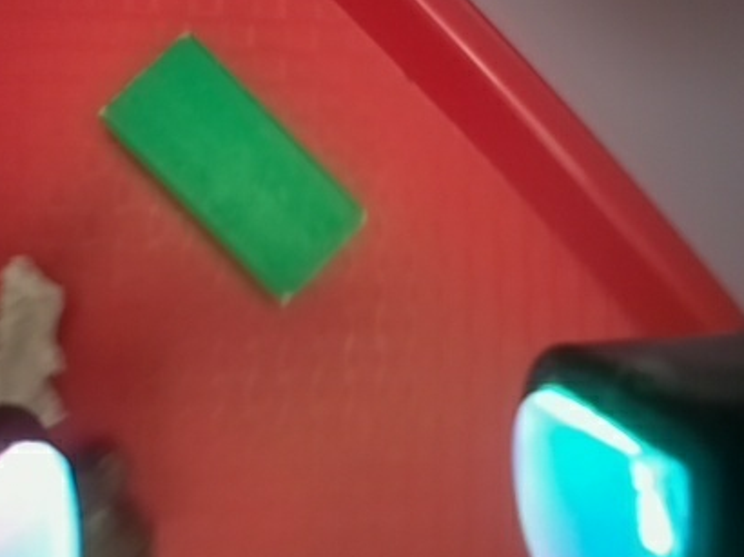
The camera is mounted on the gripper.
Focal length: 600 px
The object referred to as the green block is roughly 61 mm long.
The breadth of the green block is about 30 mm.
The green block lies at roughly 135 mm from the camera.
